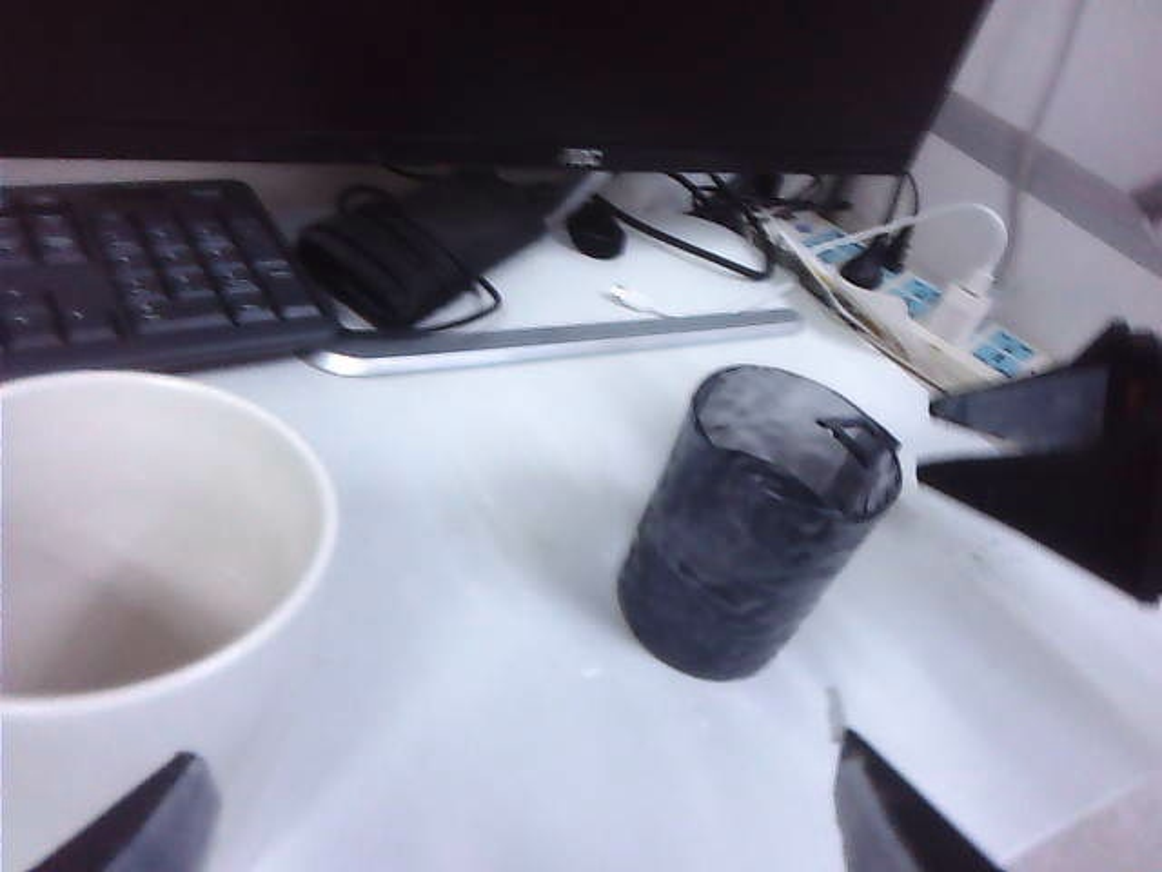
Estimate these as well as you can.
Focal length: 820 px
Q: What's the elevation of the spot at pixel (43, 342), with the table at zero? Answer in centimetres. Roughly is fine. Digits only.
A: 2
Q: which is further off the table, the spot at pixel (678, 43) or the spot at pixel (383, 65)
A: spot at pixel (678, 43)
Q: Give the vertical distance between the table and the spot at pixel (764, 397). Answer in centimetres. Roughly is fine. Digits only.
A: 9
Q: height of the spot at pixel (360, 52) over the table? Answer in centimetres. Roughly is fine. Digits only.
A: 13
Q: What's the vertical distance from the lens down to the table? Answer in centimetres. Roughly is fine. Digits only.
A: 25
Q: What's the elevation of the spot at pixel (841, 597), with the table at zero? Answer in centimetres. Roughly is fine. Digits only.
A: 0
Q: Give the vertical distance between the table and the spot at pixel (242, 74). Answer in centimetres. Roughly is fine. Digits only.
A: 12
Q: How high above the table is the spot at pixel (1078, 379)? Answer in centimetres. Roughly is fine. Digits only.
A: 11
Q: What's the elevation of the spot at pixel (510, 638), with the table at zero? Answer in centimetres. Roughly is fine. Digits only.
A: 0
